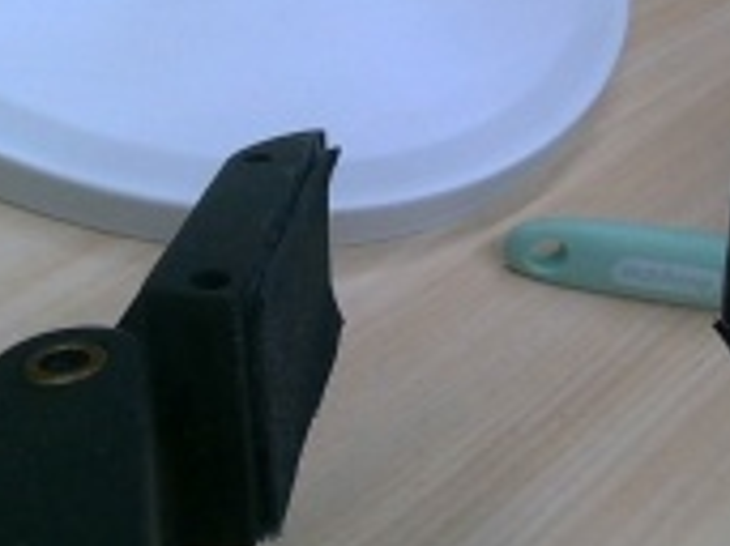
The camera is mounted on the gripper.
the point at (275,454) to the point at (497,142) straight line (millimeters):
123
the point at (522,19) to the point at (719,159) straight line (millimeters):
62
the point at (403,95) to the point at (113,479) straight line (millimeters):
143
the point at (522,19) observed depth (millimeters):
218
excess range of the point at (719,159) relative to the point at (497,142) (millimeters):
32
